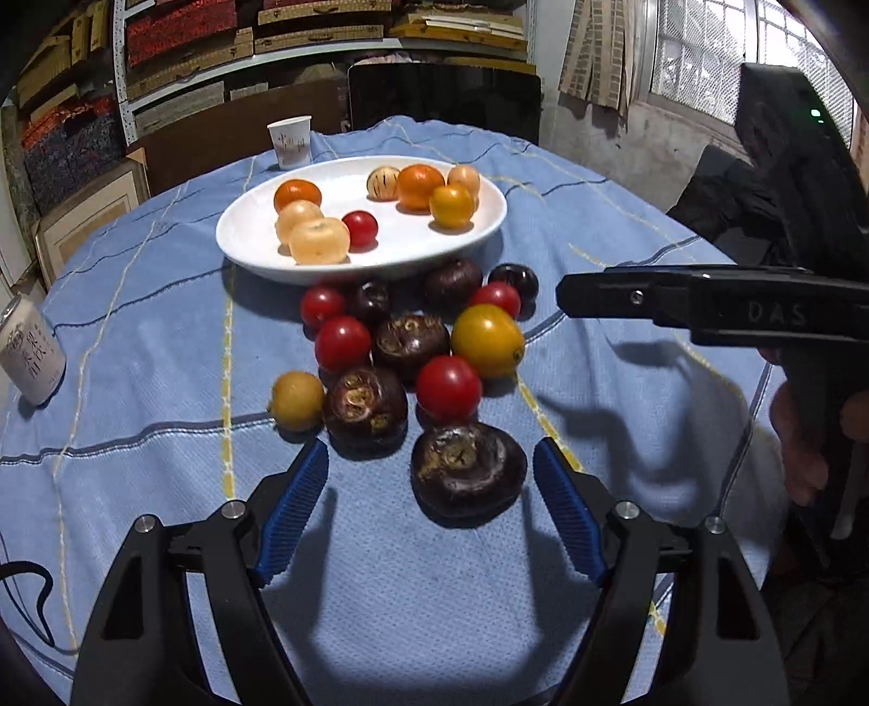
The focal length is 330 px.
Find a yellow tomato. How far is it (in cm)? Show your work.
Location: (487, 340)
Opposite edges: (460, 314), (517, 365)
Span in pixels = sqrt((517 - 460)**2 + (365 - 314)**2) = 76 px
Actual span ~ 3.7 cm
Distance from the camera = focal length * actual span / span in pixels = 330 * 3.7 / 76 = 16.1 cm
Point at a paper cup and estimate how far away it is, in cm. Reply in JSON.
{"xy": [290, 142], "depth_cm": 40.5}
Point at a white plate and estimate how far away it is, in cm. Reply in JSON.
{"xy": [260, 247], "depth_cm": 24.5}
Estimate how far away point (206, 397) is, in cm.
16.2
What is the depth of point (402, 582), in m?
0.108
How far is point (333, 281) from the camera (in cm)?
18.9
